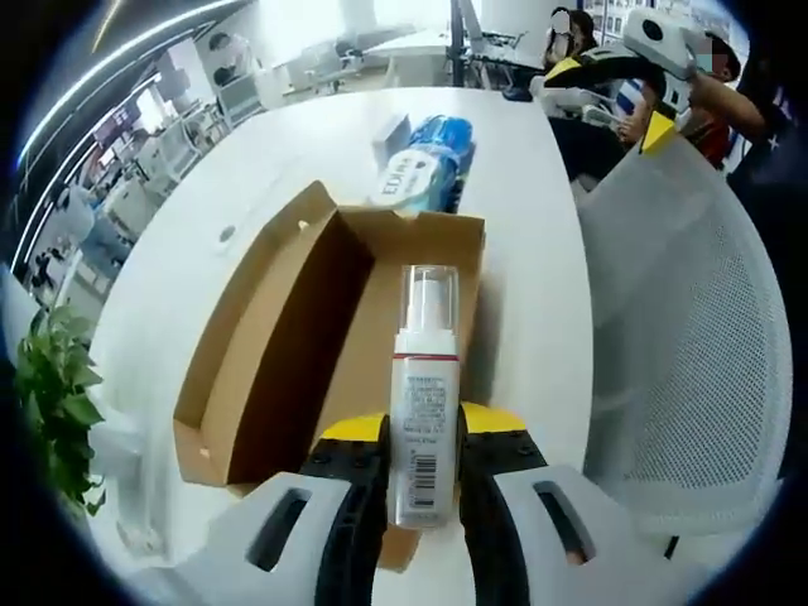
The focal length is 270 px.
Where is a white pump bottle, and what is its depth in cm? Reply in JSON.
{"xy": [422, 404], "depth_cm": 9.9}
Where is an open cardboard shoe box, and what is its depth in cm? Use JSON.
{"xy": [272, 366], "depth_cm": 19.5}
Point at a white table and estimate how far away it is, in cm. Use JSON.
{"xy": [530, 253], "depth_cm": 31.9}
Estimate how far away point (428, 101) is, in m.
0.60
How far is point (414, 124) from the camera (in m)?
0.53
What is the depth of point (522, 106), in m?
0.57
